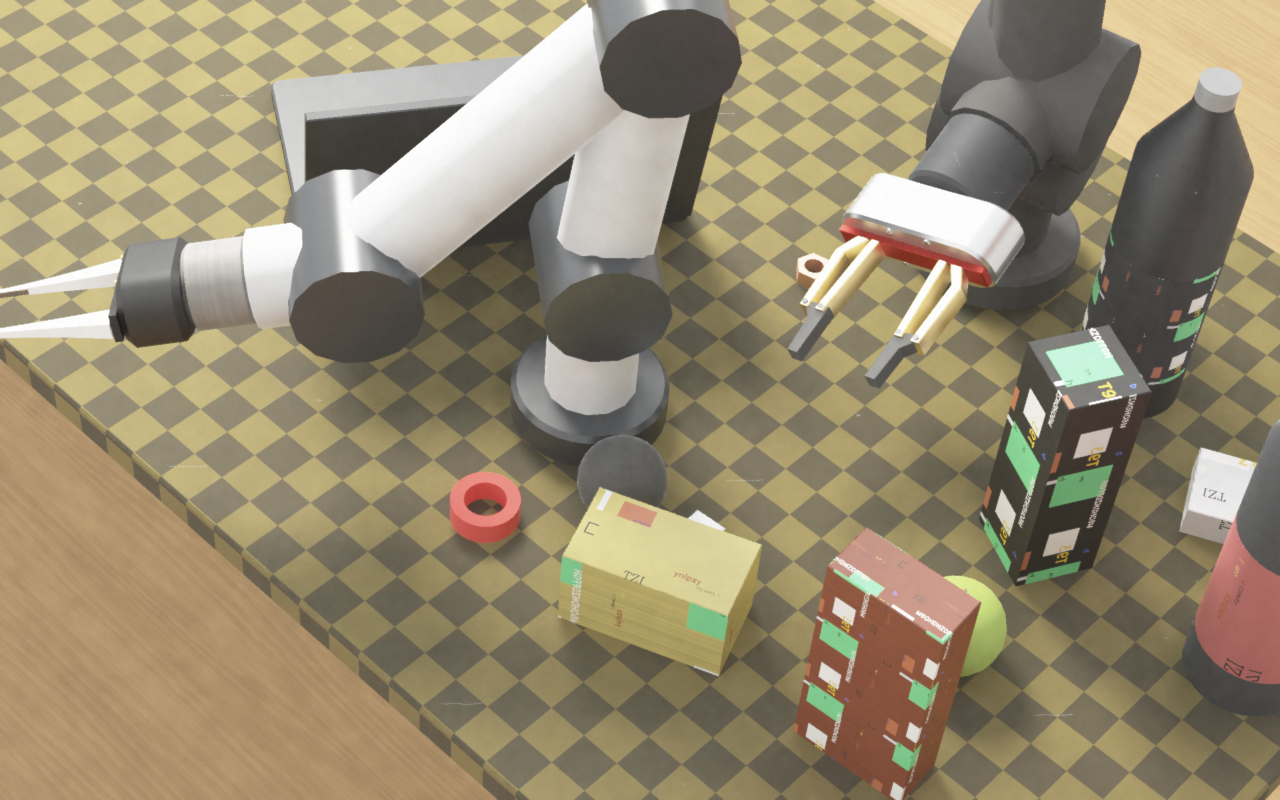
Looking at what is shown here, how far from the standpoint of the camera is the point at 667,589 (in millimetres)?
1656

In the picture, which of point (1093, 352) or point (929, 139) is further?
point (929, 139)

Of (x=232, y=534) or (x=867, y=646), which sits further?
(x=232, y=534)

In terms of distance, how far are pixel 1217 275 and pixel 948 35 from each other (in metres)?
1.526

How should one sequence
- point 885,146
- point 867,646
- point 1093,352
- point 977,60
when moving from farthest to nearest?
point 885,146 → point 977,60 → point 1093,352 → point 867,646

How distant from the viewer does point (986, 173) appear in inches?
69.19

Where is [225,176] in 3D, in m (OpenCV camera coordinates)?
(-0.346, -0.187, 2.004)

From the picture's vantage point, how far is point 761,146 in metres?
2.075

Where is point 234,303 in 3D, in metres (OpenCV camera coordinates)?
(-0.281, -0.067, 1.661)

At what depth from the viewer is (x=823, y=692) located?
1.619m

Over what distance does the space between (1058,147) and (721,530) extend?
38.2cm

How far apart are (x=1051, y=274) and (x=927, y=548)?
290 millimetres

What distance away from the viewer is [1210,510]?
1.798m

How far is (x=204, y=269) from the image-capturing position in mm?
1658

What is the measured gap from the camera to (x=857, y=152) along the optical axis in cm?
207.8

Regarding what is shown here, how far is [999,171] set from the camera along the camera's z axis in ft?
5.781

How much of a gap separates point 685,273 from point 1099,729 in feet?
1.706
